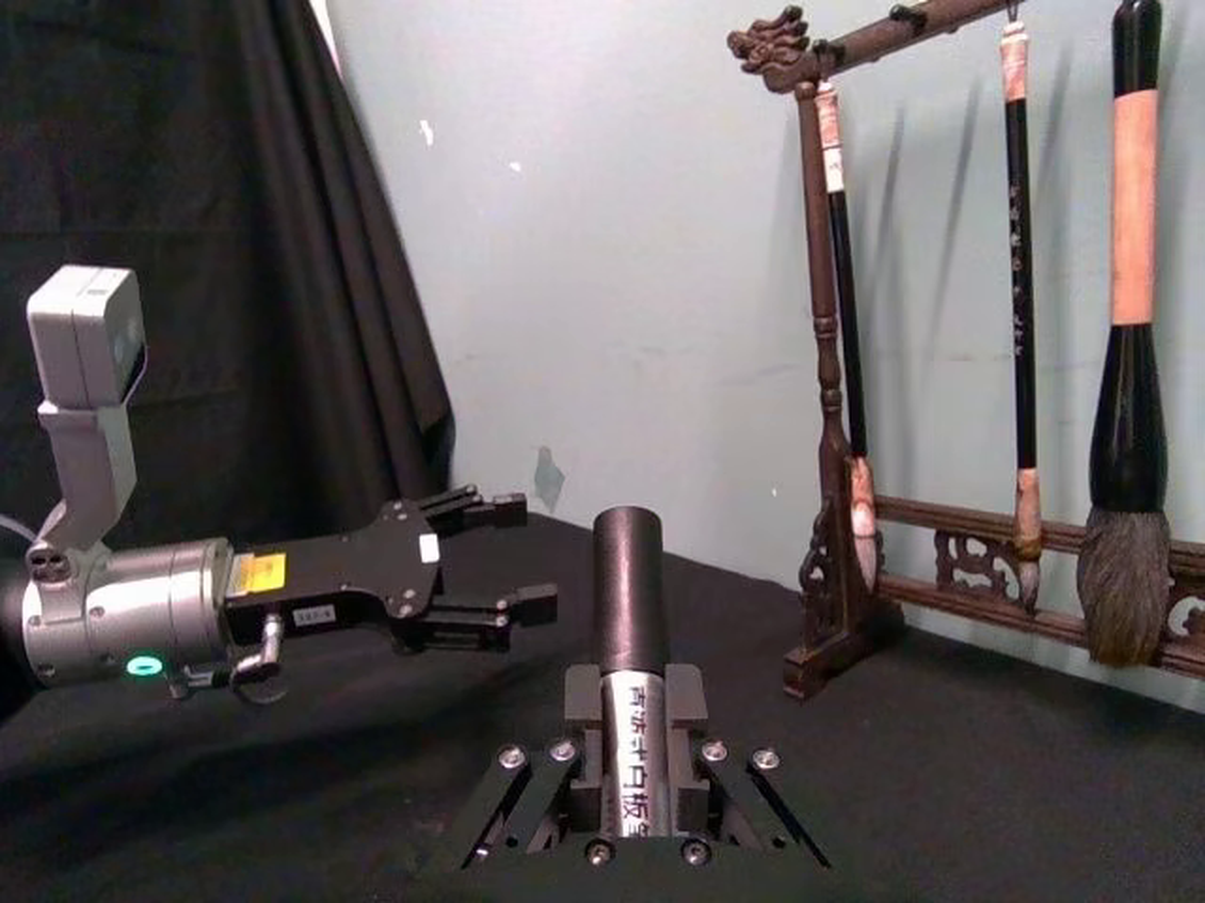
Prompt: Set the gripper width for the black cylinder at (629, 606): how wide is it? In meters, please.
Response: 0.015 meters

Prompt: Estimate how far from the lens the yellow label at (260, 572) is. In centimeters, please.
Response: 34.2 centimeters

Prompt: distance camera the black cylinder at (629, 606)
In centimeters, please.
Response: 16.4 centimeters

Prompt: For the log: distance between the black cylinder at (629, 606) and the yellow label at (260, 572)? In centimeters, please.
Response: 24.2 centimeters

